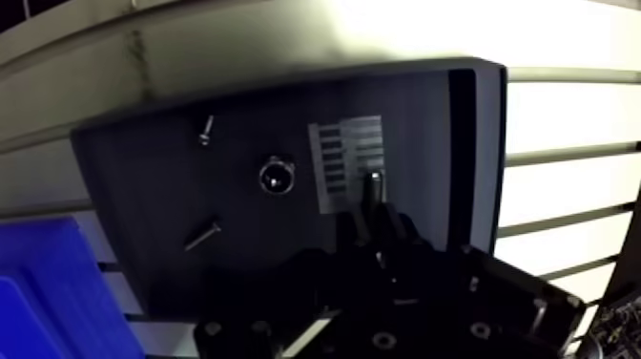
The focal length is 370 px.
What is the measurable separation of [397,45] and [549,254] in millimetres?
185

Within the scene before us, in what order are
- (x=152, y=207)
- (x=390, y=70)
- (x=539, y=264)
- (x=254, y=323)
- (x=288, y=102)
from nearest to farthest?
(x=254, y=323), (x=390, y=70), (x=288, y=102), (x=152, y=207), (x=539, y=264)

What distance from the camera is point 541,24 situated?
0.154m

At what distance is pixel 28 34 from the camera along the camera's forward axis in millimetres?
158

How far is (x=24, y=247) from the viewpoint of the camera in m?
0.174

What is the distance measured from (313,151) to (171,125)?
0.074 metres

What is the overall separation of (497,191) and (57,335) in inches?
10.15

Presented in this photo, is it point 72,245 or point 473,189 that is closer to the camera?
point 473,189

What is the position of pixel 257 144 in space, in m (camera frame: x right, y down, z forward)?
(-0.025, -0.019, 0.181)

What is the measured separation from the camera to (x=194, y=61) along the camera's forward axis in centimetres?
16.9

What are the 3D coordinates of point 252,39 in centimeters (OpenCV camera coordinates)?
(-2.6, -6.9, 16.5)

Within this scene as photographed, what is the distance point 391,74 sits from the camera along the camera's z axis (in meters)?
0.165

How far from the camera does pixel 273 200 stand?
0.635ft

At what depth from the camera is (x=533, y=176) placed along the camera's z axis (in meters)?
0.193

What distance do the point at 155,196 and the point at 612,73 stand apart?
0.296 m

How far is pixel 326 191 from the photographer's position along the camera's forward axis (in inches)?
7.52

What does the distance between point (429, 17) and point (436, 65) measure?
3.3cm

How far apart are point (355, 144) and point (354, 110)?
0.018 m

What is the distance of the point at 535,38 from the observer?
0.158m

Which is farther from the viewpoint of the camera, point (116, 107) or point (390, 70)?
point (116, 107)

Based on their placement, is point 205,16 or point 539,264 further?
point 539,264

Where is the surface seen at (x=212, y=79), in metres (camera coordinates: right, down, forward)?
(-0.047, -0.051, 0.173)

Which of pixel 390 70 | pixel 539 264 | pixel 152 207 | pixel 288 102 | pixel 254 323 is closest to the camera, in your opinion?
pixel 254 323
